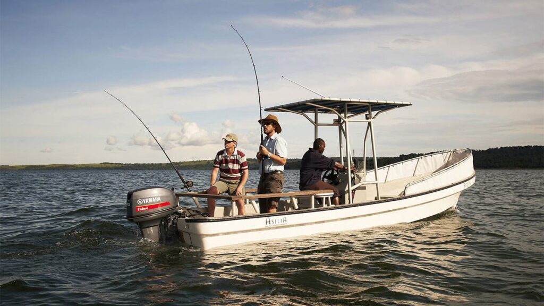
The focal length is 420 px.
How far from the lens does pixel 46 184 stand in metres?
36.2

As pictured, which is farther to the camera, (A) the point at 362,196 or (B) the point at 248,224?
(A) the point at 362,196

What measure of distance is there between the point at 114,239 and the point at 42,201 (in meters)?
11.4

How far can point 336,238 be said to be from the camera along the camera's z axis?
8.70m

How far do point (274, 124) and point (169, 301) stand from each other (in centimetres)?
411

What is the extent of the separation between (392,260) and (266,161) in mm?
2953

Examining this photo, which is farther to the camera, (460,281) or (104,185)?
(104,185)

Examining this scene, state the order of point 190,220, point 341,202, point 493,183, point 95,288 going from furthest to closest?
point 493,183 → point 341,202 → point 190,220 → point 95,288

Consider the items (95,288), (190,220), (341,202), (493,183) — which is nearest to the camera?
(95,288)

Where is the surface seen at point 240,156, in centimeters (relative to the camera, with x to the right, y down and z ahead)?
(-63, 7, 864)

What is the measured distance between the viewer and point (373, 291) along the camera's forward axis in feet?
18.9

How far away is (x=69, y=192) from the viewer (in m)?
25.3

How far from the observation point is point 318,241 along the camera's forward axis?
8.41m

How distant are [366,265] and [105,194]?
19.3 metres

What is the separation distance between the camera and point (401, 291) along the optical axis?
581 centimetres

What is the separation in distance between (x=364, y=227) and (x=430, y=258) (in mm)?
2073

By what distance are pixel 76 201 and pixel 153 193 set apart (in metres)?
12.9

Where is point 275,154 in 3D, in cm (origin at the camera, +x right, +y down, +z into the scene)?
(7, 3, 817)

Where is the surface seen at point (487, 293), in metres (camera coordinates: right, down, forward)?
(3.00, 1.96, 5.90)

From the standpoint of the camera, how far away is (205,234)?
24.1ft

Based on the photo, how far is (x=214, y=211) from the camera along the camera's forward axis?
28.4 ft

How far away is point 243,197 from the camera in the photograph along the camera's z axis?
758 centimetres

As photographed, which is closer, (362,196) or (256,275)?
(256,275)
